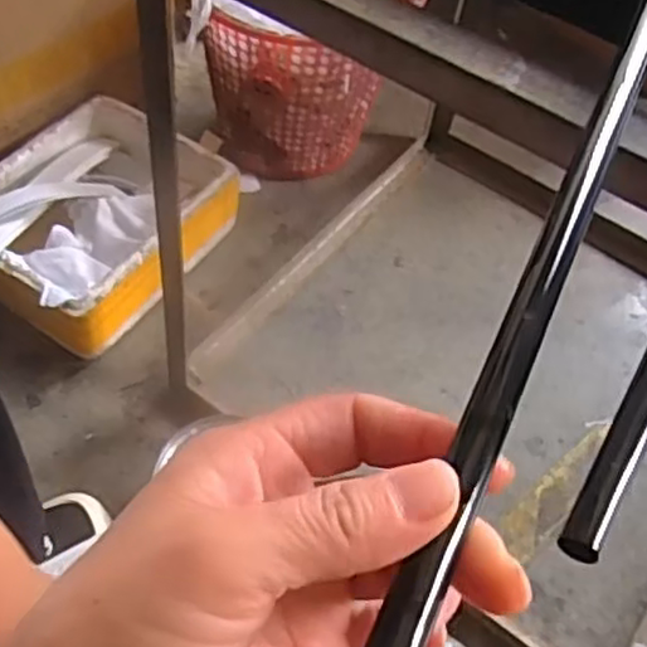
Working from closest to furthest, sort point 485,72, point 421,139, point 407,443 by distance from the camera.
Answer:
point 407,443, point 485,72, point 421,139

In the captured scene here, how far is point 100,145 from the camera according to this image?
103.0 cm

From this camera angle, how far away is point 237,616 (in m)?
0.169

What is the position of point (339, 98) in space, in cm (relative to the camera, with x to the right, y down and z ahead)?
(1.9, -26.9, 96.6)

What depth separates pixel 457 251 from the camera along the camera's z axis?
1.055 meters

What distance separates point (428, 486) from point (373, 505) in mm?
13

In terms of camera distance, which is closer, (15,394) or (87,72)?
(15,394)

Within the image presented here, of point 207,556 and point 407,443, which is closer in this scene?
point 207,556

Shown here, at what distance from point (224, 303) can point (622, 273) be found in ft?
1.676

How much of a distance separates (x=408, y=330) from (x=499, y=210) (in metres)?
0.248

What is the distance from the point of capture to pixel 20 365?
2.889 ft

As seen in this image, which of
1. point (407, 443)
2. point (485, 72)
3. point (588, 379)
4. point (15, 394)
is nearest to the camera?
point (407, 443)

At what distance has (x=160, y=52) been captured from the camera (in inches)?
20.69

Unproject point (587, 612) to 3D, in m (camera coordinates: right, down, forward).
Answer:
(0.247, 0.272, 0.787)

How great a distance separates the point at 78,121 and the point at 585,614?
0.805m

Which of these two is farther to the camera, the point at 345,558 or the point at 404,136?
the point at 404,136

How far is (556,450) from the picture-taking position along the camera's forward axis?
86.8cm

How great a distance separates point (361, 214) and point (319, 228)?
6.5cm

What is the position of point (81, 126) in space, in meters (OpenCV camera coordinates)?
(-0.312, -0.254, 1.018)

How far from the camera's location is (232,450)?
20.6 centimetres

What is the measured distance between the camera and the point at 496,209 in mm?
1093

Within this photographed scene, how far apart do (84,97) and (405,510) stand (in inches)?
37.53

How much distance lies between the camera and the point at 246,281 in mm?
988
